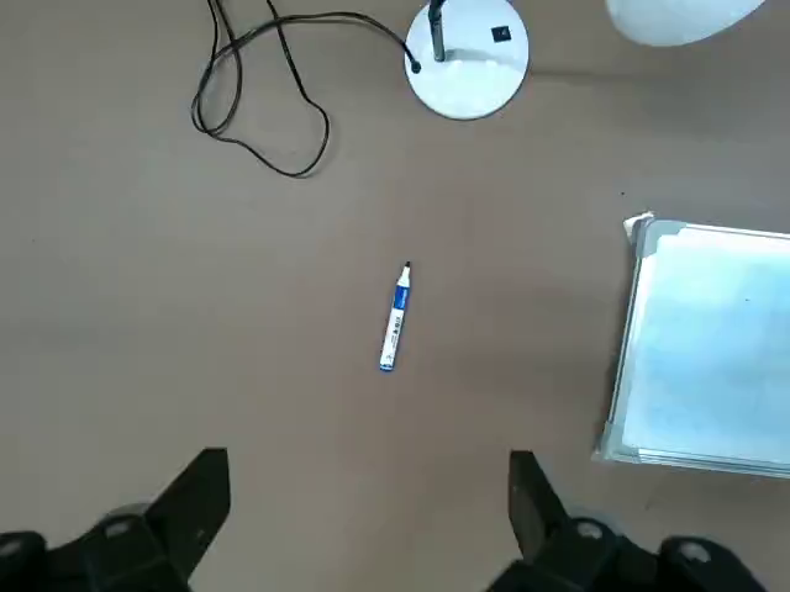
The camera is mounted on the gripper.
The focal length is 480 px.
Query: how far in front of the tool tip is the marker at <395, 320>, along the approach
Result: around 0.421 m
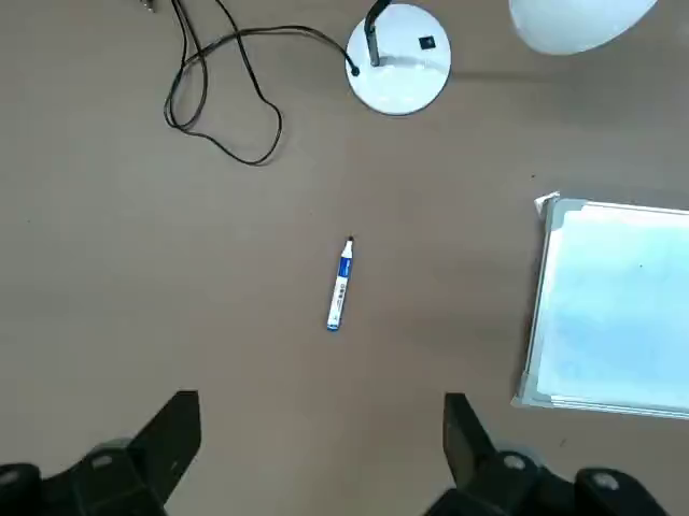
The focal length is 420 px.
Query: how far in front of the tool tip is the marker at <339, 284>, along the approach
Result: around 0.430 m
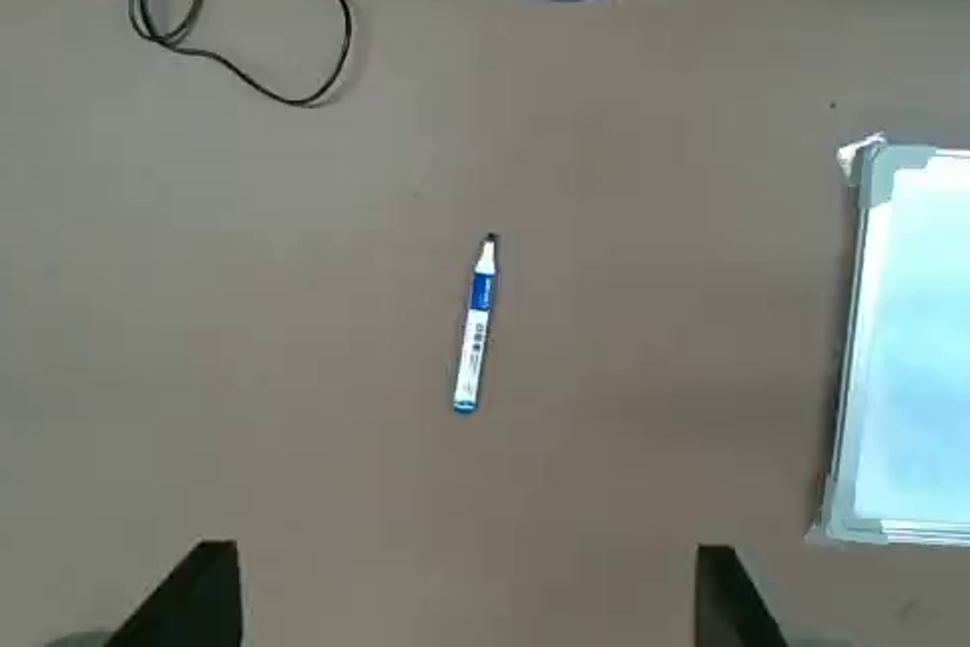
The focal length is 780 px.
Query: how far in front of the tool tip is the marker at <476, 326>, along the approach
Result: around 0.424 m
